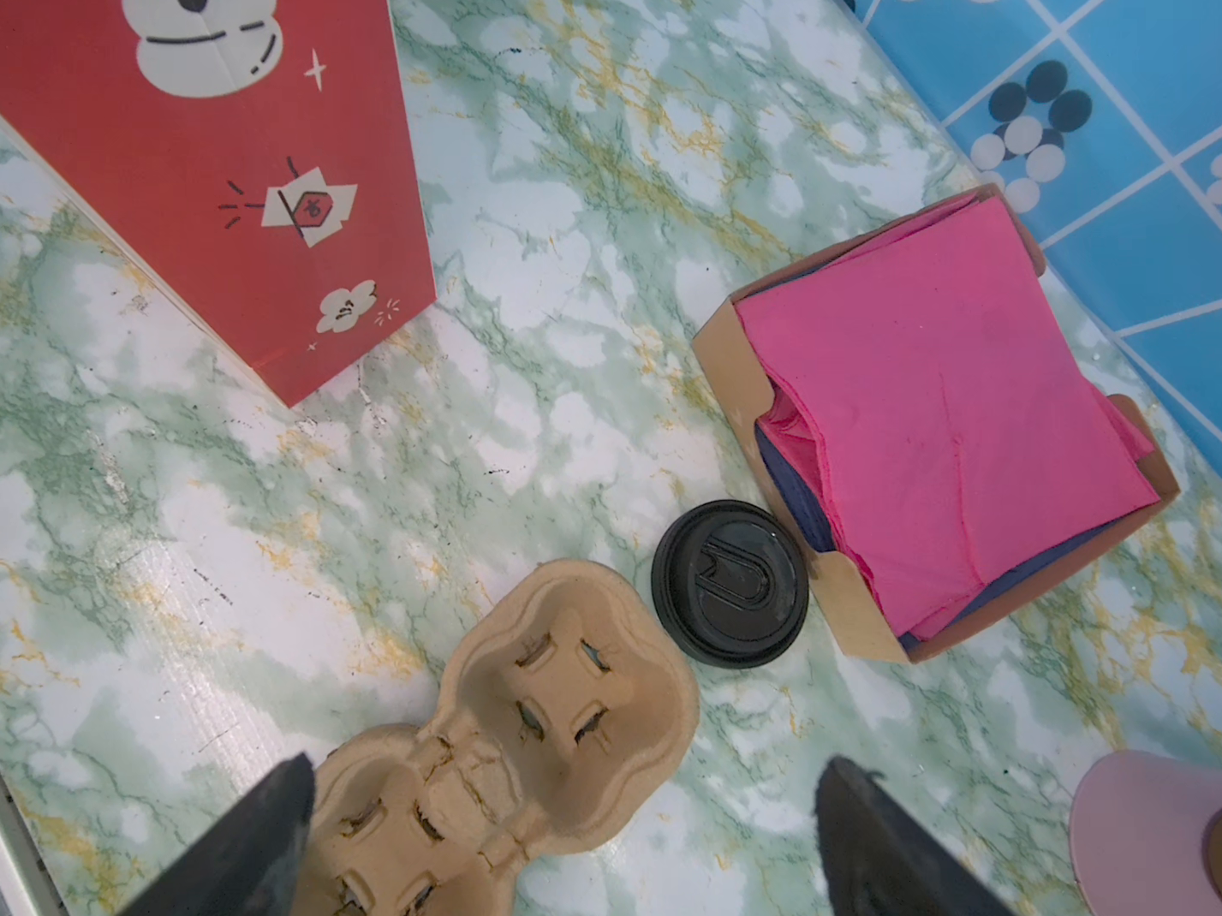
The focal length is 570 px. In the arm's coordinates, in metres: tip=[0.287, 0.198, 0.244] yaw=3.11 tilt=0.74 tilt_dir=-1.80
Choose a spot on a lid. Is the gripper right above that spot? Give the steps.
Lid: pixel (730, 568)
Going straight down, the gripper lands at: (482, 686)
Gap right in the image ~ 0.141 m
Gap up in the image ~ 0.055 m
Image right, in the arm's axes = (cos(yaw), sin(yaw)) = (cos(3.11), sin(3.11)) = (-1.000, 0.032)
Image up, in the arm's axes = (-sin(yaw), cos(yaw)) = (-0.032, -1.000)
Move = gap right * image right + gap up * image up = 0.141 * (-1.000, 0.032) + 0.055 * (-0.032, -1.000) = (-0.143, -0.050) m
Target = tip + move = (0.287, 0.198) + (-0.143, -0.050) = (0.144, 0.148) m
Length of the move = sqrt((-0.143)**2 + (-0.050)**2) = 0.151 m
Lined up (within 0.02 m)? 0.151 >= 0.02, so no
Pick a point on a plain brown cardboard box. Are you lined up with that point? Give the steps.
Plain brown cardboard box: pixel (741, 383)
Going straight down, the gripper lands at: (482, 686)
Gap right in the image ~ 0.148 m
Gap up in the image ~ 0.157 m
Image right, in the arm's axes = (cos(yaw), sin(yaw)) = (cos(3.11), sin(3.11)) = (-1.000, 0.032)
Image up, in the arm's axes = (-sin(yaw), cos(yaw)) = (-0.032, -1.000)
Move = gap right * image right + gap up * image up = 0.148 * (-1.000, 0.032) + 0.157 * (-0.032, -1.000) = (-0.153, -0.152) m
Target = tip + move = (0.287, 0.198) + (-0.153, -0.152) = (0.134, 0.046) m
Length of the move = sqrt((-0.153)**2 + (-0.152)**2) = 0.216 m
Lined up (within 0.02 m)? 0.216 >= 0.02, so no
